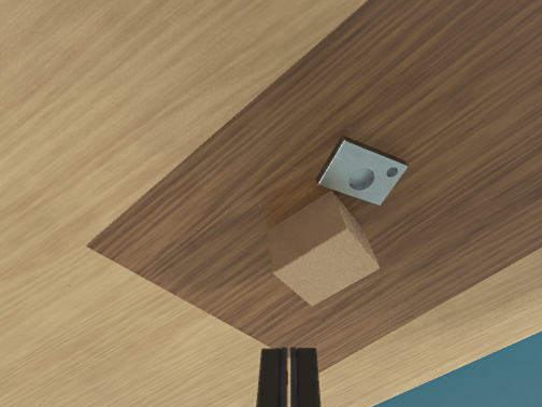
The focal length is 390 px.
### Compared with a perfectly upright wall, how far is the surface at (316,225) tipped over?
Around 0°.

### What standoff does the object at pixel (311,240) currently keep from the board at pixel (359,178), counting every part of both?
Around 0.4 cm.

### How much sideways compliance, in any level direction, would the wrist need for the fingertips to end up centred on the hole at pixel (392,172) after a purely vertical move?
Around 11.7 cm.

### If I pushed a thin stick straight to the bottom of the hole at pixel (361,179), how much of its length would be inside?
Around 0.7 cm.

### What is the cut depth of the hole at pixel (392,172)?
Around 0.5 cm.

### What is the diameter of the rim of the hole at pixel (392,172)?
Around 1.0 cm.

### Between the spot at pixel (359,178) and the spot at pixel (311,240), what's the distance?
Around 6.9 cm.

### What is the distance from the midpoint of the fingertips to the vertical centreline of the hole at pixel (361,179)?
Around 9.5 cm.

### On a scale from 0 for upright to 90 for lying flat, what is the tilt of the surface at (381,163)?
Around 89°.

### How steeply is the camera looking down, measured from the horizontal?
Around 53°.

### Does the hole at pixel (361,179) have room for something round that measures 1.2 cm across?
Yes.

